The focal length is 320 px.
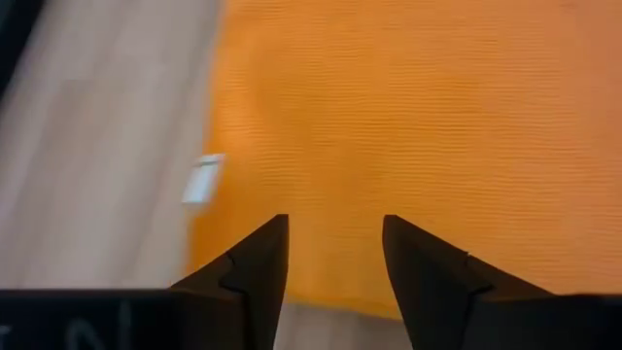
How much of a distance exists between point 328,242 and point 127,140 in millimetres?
128

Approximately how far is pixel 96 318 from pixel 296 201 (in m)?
0.11

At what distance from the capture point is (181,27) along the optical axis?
0.614 ft

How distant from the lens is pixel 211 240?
0.499 ft

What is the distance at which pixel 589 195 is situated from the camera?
0.13m

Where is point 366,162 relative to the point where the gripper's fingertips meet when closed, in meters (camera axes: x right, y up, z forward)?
(0.014, 0.026, 0.036)

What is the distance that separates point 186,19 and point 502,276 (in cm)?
20.5

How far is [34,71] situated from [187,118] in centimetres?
11.9

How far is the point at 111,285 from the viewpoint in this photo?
0.527 ft

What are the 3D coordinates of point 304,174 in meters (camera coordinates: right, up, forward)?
(-0.004, 0.002, 0.148)

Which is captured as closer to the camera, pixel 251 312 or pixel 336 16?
pixel 251 312

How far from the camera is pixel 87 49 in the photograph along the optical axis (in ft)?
0.65

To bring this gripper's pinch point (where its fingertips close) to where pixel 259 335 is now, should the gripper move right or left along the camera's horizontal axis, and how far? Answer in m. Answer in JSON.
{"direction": "left", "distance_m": 0.022}

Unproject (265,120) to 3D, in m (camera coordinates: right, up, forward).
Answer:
(-0.024, 0.029, 0.156)

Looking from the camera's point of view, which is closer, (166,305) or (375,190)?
(166,305)

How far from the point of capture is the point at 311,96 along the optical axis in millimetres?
156

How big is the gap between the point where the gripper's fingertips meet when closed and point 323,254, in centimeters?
3.4

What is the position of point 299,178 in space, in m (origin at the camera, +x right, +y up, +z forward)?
(-0.006, 0.000, 0.148)

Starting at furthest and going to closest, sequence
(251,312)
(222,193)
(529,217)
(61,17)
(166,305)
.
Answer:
(61,17)
(222,193)
(529,217)
(251,312)
(166,305)

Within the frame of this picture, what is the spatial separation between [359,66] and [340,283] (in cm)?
10.4

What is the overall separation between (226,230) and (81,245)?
0.09m

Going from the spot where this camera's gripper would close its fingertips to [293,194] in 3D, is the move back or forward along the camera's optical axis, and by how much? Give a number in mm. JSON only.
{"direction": "forward", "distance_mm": 37}

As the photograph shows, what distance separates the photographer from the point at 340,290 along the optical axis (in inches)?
5.35

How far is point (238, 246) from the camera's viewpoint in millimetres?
79

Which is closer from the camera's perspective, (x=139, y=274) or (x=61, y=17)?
(x=139, y=274)

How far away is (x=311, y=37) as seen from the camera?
0.535ft

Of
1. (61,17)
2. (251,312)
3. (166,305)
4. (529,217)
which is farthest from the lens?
(61,17)
